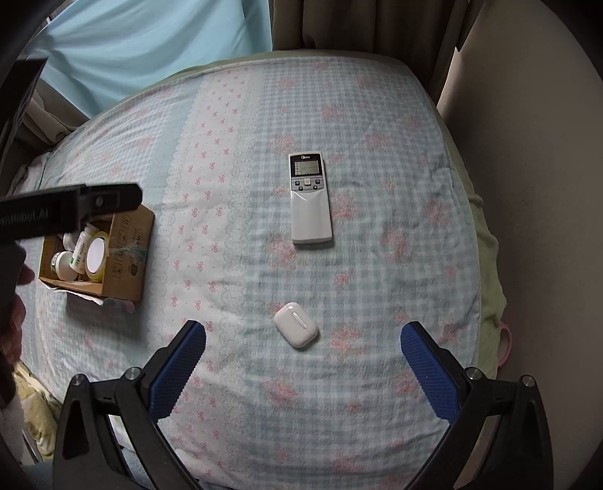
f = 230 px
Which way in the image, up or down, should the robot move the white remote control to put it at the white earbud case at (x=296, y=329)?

down

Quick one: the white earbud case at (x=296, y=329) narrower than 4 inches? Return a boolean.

true

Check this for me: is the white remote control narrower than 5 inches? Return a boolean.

true

